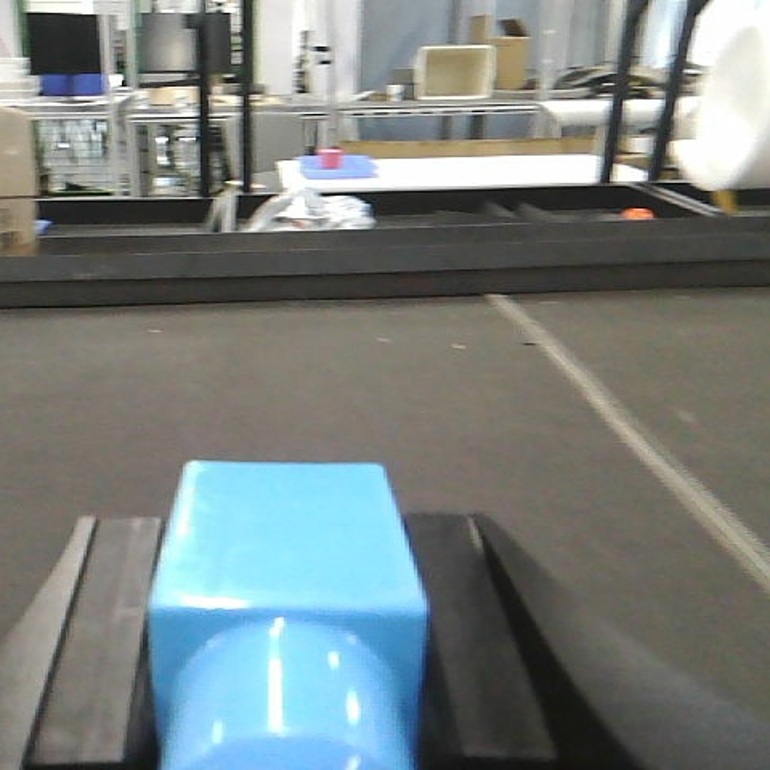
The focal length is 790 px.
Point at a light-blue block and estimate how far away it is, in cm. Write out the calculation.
Position in the image: (287, 621)
Edges: (149, 616), (425, 616)
Size in the image = 425 - 149 = 276 px
Physical size ≈ 3.0 cm
Depth = focal length * physical size / size in the image = 790 * 3.0 / 276 = 8.6 cm
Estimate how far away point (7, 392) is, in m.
0.879
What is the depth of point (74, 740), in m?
0.078
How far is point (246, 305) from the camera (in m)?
1.125
